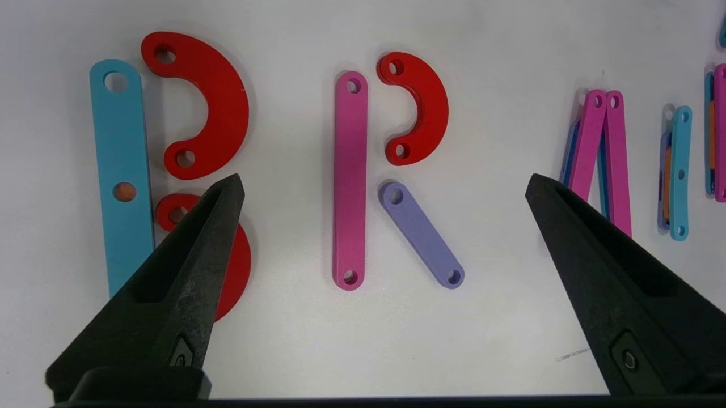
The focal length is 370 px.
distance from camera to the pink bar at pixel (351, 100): 21.4 cm
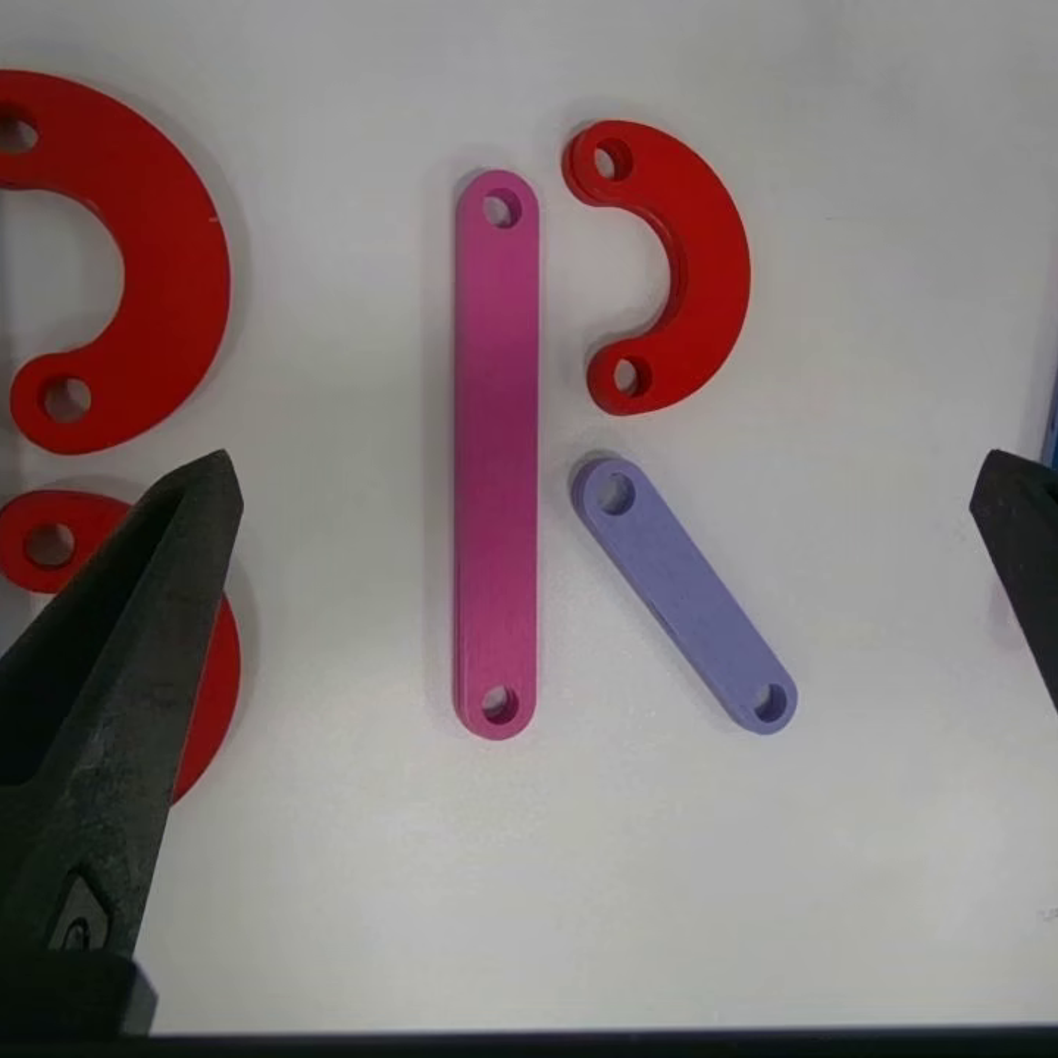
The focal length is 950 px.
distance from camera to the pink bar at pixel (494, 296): 21.4 cm
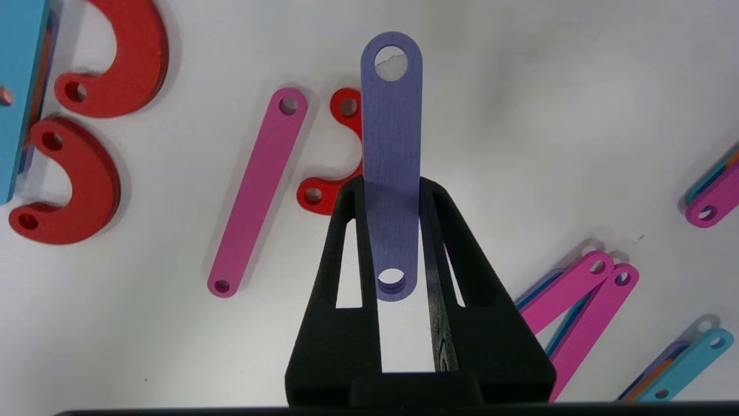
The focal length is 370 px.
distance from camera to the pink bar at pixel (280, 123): 18.7 cm
